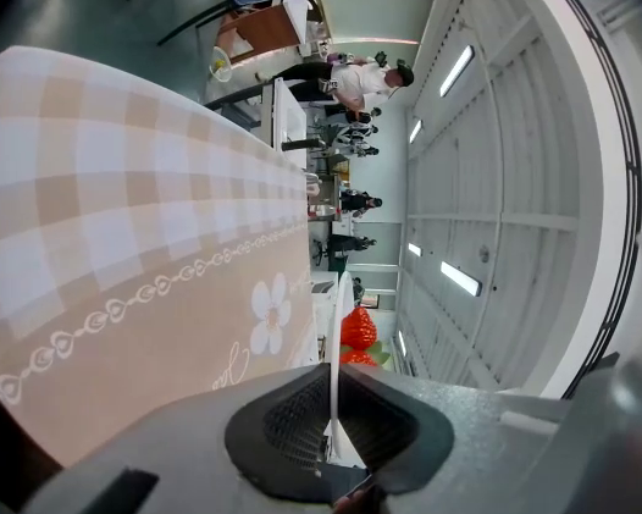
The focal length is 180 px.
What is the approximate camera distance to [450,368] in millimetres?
2596

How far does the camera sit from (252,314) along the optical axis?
29.9cm

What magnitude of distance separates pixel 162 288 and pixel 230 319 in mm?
116

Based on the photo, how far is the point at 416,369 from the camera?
12.388 ft

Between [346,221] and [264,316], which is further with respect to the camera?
[346,221]

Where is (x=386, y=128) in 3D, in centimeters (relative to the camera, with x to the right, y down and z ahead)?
(177.4, -366.1, 448.5)

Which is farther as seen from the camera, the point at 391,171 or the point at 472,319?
the point at 391,171

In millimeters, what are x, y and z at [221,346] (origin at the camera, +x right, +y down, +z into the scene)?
(-139, 120, 221)

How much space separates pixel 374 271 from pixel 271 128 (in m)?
4.93

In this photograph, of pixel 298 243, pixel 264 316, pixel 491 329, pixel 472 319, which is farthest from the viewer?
pixel 472 319

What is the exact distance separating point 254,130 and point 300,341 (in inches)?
57.40

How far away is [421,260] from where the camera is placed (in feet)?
15.07

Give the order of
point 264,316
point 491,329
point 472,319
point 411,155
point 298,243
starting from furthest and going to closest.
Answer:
point 411,155 > point 472,319 > point 491,329 > point 298,243 > point 264,316

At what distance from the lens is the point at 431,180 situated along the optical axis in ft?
12.69

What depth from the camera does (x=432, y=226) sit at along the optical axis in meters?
3.95

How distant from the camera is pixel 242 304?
10.85 inches

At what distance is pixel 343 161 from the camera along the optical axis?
3.77 metres

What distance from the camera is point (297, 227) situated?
511 millimetres

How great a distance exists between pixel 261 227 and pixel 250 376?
27.0cm

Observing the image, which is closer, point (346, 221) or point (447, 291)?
point (447, 291)

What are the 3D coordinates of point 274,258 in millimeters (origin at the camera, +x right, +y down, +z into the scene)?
(-99, 2, 384)

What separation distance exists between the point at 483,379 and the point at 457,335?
41.81 inches

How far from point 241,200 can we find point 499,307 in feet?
9.15
